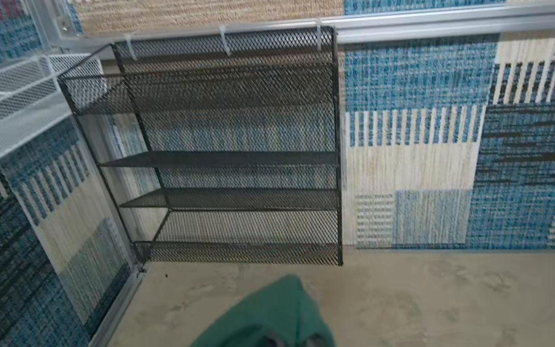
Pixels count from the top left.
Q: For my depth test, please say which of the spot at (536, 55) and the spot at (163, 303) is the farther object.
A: The spot at (163, 303).
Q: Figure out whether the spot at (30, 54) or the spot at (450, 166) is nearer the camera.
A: The spot at (30, 54).
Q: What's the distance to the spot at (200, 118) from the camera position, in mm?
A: 584 millimetres.
